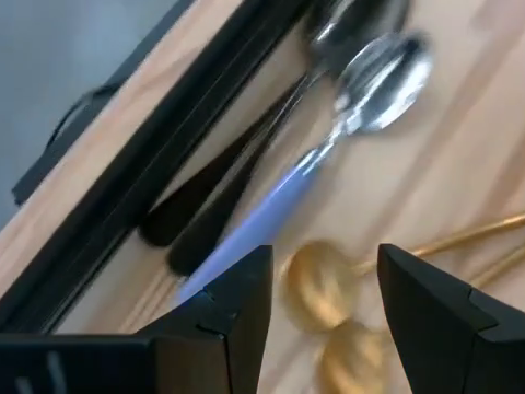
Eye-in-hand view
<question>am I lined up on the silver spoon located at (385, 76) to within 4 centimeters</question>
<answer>No.</answer>
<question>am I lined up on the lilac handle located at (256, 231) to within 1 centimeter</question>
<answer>No.</answer>
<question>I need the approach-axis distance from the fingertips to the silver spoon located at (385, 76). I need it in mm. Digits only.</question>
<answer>77</answer>
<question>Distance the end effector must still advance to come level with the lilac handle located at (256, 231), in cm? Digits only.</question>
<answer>4.5</answer>
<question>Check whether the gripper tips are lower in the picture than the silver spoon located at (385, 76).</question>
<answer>Yes.</answer>
